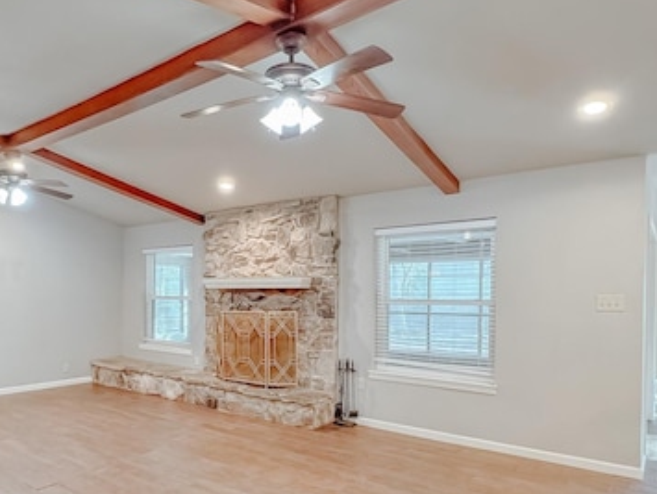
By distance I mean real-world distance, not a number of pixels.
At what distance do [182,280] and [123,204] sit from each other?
1.39m

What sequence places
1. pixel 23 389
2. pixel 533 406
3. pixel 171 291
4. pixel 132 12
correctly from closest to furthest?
pixel 132 12 < pixel 533 406 < pixel 23 389 < pixel 171 291

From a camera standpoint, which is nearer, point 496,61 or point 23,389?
point 496,61

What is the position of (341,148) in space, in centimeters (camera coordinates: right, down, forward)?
(8, -83, 477)

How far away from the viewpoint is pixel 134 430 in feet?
16.1

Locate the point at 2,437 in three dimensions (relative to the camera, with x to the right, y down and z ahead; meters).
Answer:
(-3.10, 1.81, 4.42)

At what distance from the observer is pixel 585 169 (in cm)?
470

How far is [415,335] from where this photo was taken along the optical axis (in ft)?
18.2

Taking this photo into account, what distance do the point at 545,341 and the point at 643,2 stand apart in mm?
2721

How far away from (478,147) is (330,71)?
2377 millimetres

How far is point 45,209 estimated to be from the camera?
7.04 metres

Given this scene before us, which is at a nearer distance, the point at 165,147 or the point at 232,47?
the point at 232,47

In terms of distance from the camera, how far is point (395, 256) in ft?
18.8

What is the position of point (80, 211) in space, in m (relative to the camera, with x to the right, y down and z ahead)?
(-3.74, -0.52, 7.51)

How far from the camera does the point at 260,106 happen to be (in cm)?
411

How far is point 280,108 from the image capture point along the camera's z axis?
9.38 ft

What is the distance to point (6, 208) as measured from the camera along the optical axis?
6578mm

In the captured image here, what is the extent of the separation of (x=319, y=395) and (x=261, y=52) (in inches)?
149

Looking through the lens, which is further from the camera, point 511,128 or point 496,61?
point 511,128

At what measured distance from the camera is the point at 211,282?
6.51 meters

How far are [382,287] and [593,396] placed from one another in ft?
6.94

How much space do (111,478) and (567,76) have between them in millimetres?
4054

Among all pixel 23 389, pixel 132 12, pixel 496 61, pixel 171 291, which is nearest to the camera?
pixel 132 12
